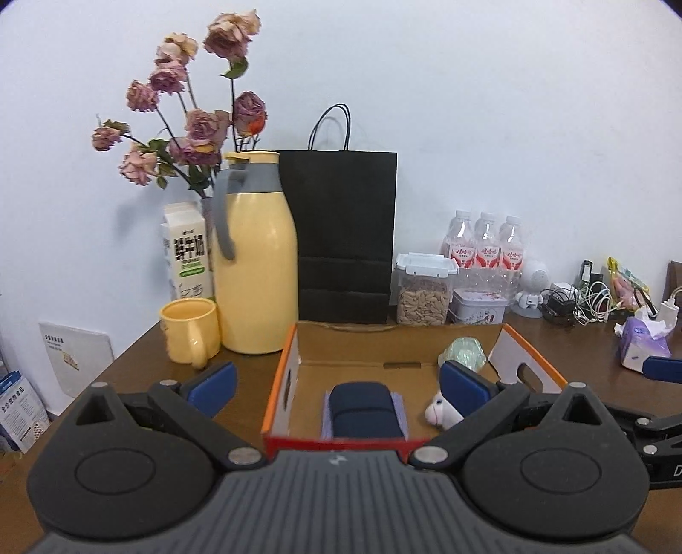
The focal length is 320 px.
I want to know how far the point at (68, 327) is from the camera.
79 cm
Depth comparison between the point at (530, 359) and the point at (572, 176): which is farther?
the point at (572, 176)
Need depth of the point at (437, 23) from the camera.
53 cm
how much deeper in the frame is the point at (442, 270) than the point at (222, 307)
8 cm
